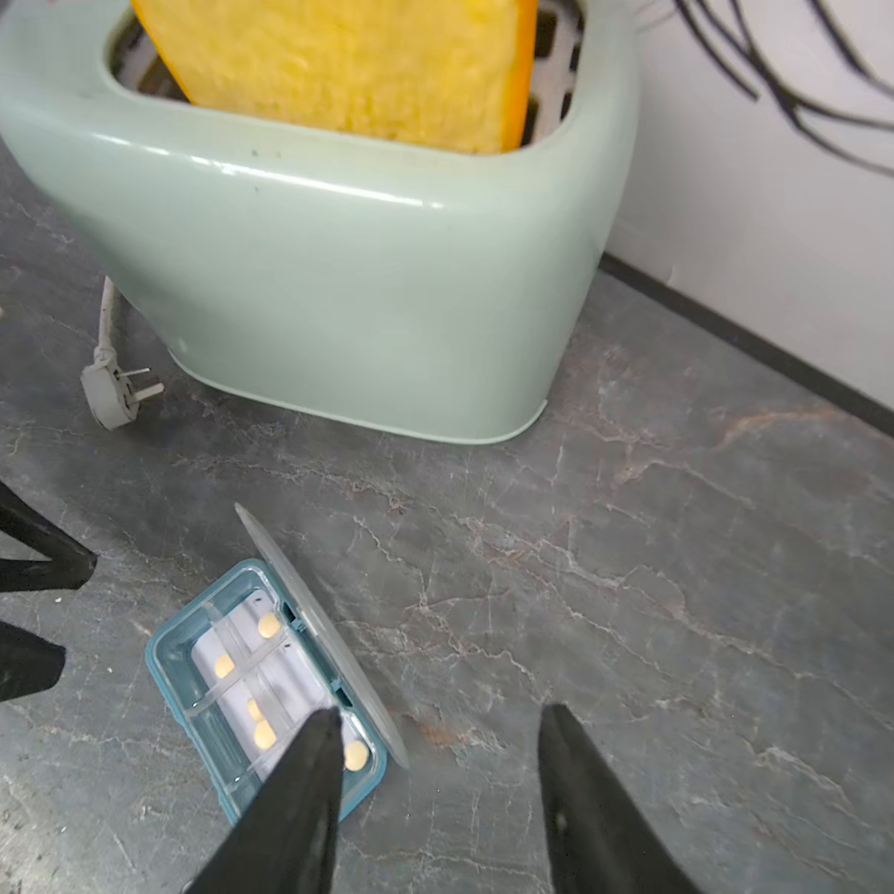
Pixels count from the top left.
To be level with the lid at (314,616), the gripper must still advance 11.1 cm.
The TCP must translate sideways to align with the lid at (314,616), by 5.9 cm to the left.
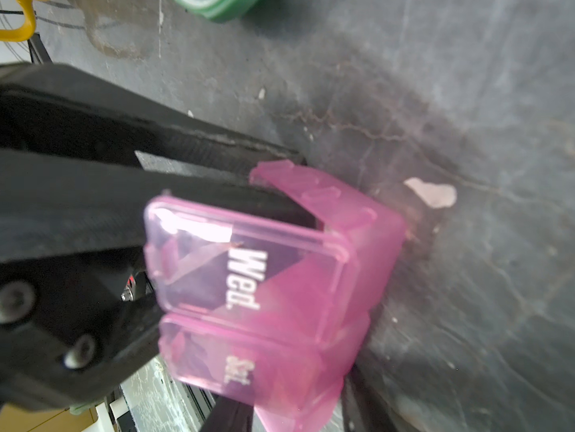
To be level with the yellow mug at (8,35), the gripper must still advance 21.7 cm.
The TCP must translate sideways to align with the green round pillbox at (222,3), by 2.2 cm to the left.
